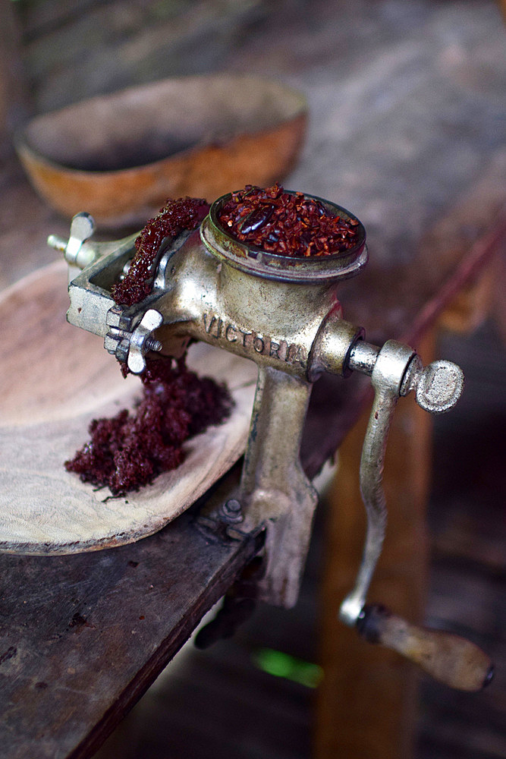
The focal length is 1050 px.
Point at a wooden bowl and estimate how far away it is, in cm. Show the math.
Pixel: (161, 146)
Edges: (25, 168), (305, 118)
Span in the image = √((305 − 25)² + (168 − 118)²) = 284 px
True span ≈ 25.5 cm
Distance = focal length × true span ÷ span in the image = 1050 × 25.5 ÷ 284 = 94.3 cm
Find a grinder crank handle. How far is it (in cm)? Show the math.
Pixel: (354, 607)
Edges: (391, 340), (427, 671)
Span in the image = √((427 − 391)² + (671 − 340)²) = 333 px
True span ≈ 20.2 cm
Distance = focal length × true span ÷ span in the image = 1050 × 20.2 ÷ 333 = 63.7 cm
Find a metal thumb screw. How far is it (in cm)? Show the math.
Pixel: (76, 240)
Edges: (69, 263), (84, 212)
Span in the image = √((84 − 69)² + (263 − 212)²) = 53 px
True span ≈ 3.2 cm
Distance = focal length × true span ÷ span in the image = 1050 × 3.2 ÷ 53 = 63.4 cm
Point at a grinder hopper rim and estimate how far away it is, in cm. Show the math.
Pixel: (284, 262)
Edges: (202, 240), (366, 262)
Span in the image = √((366 − 202)² + (262 − 240)²) = 165 px
True span ≈ 8.8 cm
Distance = focal length × true span ÷ span in the image = 1050 × 8.8 ÷ 165 = 56.0 cm
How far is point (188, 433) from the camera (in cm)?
65.9
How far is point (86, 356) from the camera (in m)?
0.73
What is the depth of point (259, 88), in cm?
99.4
